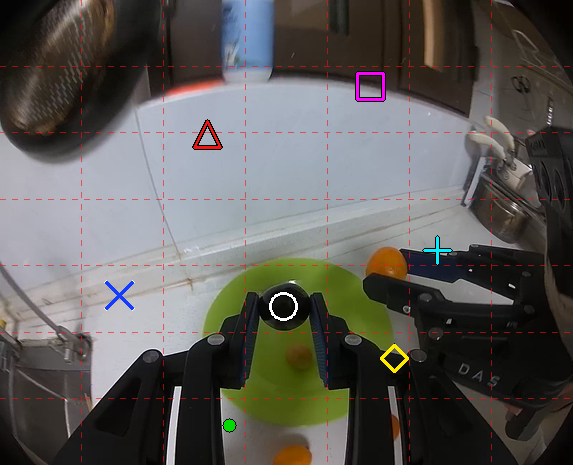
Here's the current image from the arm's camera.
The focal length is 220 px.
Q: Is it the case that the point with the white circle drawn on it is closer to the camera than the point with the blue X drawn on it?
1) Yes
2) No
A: 1
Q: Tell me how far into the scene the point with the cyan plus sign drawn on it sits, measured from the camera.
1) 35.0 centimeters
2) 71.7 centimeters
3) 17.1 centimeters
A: 1
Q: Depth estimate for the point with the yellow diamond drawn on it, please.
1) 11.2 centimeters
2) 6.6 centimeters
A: 2
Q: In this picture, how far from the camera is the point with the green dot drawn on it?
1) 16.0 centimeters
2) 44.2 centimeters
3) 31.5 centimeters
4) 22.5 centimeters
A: 1
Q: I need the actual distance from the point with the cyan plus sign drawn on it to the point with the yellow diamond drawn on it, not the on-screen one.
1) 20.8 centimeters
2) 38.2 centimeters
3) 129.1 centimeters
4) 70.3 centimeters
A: 2
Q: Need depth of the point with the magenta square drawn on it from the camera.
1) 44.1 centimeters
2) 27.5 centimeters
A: 2
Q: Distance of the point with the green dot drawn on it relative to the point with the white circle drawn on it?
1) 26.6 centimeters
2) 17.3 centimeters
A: 2
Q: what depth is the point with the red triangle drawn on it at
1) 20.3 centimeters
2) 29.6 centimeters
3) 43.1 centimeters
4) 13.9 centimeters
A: 1
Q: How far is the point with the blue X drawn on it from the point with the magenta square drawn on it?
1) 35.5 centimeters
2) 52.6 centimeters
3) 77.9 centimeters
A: 2
